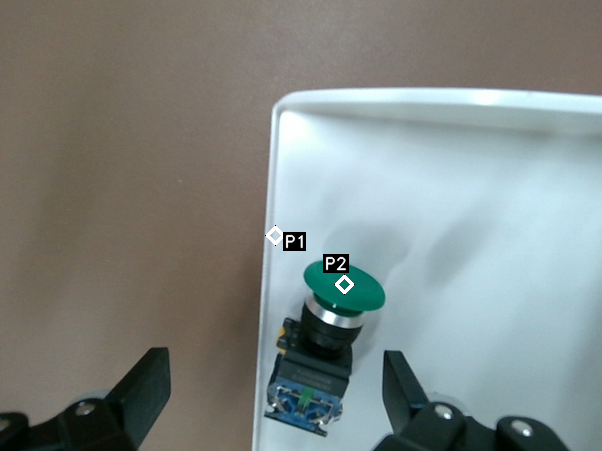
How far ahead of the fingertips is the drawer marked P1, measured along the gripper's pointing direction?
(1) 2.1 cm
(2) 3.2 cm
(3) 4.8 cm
1

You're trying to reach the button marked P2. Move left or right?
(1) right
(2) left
1

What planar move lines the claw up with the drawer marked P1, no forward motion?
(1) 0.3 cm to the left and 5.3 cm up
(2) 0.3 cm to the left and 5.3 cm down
1

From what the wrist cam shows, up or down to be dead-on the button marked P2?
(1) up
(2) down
1

